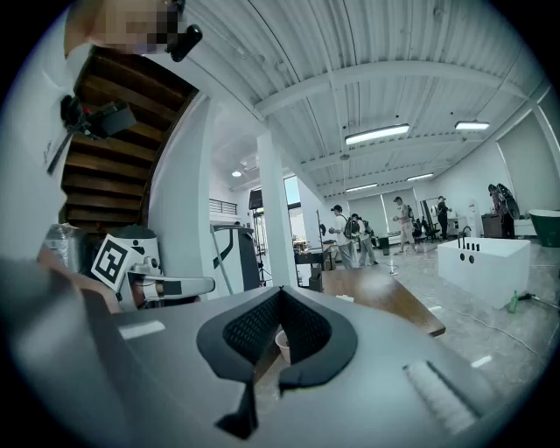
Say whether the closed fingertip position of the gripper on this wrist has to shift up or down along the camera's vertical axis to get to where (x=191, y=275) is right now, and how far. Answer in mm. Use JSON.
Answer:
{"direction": "down", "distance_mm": 355}

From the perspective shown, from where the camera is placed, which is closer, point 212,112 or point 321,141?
point 212,112

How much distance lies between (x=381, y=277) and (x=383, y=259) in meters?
3.404

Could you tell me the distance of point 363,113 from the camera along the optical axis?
5.015ft

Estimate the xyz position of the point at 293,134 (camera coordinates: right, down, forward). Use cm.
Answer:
(21.0, -154.6, 209.4)

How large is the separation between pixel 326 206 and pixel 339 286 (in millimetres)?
4636

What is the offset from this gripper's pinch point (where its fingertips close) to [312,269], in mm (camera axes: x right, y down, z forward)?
(227, 287, 786)

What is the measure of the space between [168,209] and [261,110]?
1.551m

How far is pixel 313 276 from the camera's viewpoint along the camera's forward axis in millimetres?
869

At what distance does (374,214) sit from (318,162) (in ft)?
9.741

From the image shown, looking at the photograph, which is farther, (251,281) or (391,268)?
(391,268)

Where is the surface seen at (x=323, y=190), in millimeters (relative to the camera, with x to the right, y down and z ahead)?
(1513, -1127, 4620)

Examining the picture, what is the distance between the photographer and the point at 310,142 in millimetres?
2325

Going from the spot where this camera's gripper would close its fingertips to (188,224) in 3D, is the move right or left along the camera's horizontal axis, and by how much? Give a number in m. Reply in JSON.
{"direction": "left", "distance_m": 0.694}

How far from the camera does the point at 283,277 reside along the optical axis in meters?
1.415

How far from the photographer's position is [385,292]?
0.580 meters

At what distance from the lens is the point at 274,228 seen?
1.498 metres

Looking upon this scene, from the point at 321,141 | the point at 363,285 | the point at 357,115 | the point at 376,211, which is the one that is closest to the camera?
the point at 363,285

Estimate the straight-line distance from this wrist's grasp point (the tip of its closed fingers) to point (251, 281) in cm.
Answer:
149.6

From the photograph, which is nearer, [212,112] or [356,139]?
[212,112]

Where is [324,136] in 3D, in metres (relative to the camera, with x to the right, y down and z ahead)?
(0.792, -1.593, 2.156)

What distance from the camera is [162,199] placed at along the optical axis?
4.141ft

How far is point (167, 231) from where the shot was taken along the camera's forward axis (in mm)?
1108

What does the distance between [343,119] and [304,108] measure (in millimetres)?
700

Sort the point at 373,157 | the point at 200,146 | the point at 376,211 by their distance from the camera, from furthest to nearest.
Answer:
the point at 376,211, the point at 373,157, the point at 200,146

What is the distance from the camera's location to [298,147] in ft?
8.140

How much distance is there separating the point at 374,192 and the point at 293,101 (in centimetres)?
417.4
